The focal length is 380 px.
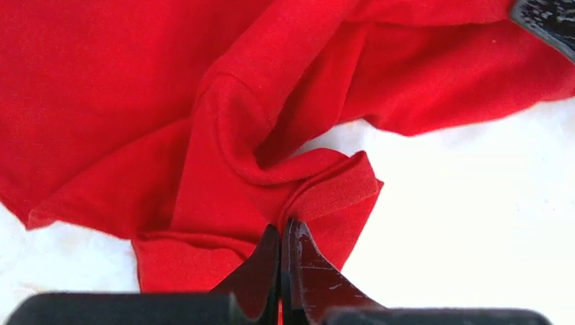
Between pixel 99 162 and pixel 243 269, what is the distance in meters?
0.139

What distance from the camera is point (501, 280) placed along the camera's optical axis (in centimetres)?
24.5

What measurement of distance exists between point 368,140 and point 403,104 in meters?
0.029

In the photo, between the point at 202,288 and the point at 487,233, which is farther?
the point at 487,233

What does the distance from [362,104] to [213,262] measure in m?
0.116

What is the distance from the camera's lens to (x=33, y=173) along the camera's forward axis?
0.653ft

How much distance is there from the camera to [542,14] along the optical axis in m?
0.161

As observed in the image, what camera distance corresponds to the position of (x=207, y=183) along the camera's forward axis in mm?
188

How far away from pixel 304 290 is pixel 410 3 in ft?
0.511

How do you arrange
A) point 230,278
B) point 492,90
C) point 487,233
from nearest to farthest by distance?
point 230,278, point 492,90, point 487,233

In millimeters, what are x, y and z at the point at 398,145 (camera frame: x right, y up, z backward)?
(65, 10, -223)

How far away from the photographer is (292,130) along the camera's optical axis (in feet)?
0.660

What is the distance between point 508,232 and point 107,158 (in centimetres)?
24.4

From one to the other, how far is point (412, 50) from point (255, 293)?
16.9cm

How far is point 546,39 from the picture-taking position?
0.164 meters

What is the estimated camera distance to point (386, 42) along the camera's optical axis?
203mm

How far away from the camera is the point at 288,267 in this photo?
97 millimetres

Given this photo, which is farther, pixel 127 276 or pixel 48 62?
pixel 127 276

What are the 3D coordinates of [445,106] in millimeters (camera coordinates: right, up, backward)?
(87, 31, -211)

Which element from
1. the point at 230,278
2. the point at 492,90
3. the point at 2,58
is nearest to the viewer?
the point at 230,278

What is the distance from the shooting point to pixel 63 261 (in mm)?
209

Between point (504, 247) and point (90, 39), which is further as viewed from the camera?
point (504, 247)

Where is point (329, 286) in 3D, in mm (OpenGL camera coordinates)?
(9, -28, -83)
